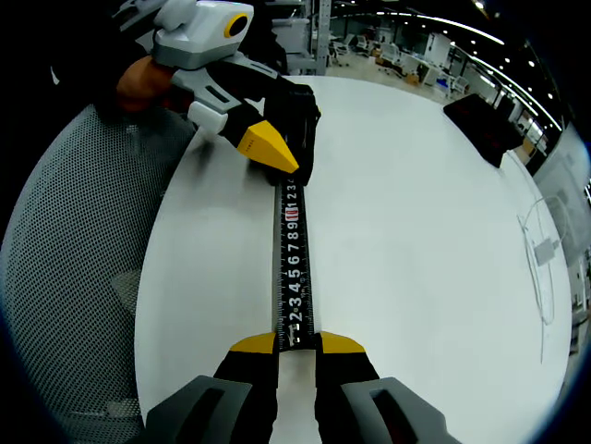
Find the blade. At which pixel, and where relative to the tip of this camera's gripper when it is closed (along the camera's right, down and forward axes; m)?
(293, 268), offset (-0.007, -0.040, -0.002)

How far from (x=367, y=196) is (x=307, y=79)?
0.38m

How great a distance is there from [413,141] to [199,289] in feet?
1.12

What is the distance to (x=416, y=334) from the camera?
0.405 ft

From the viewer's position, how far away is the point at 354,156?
0.21m

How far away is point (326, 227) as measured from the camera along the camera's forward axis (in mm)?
167

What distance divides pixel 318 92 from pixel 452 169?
0.28m

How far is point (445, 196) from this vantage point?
0.631ft

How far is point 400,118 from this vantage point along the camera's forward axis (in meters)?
0.28

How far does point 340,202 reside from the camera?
0.592ft

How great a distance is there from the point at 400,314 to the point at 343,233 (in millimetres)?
85

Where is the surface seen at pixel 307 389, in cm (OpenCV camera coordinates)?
(0.7, 10.9, 10.7)

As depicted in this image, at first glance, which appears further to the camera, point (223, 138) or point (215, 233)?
point (223, 138)

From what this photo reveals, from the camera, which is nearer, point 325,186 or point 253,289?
point 253,289

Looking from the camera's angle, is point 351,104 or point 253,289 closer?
point 253,289

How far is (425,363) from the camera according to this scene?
11.1cm

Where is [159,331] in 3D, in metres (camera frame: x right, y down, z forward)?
(-0.116, 0.081, 0.120)

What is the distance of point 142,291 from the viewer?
0.14 metres
